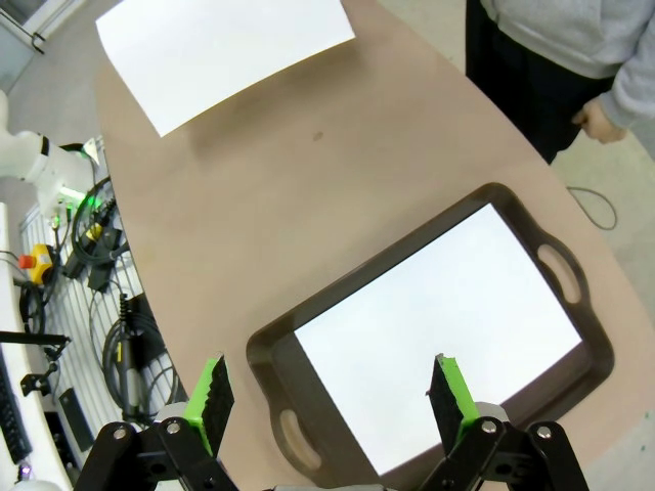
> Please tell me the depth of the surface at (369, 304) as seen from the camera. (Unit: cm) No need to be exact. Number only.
44
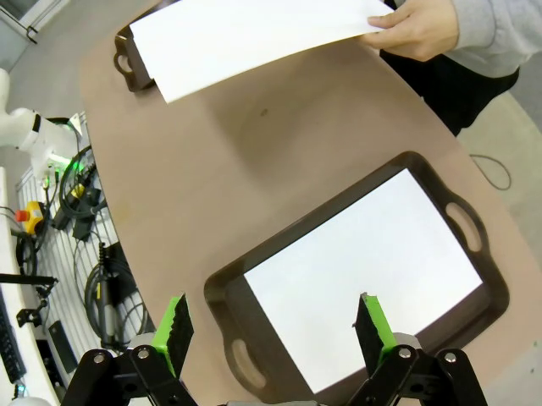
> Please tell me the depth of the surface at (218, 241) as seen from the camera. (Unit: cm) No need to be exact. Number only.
49
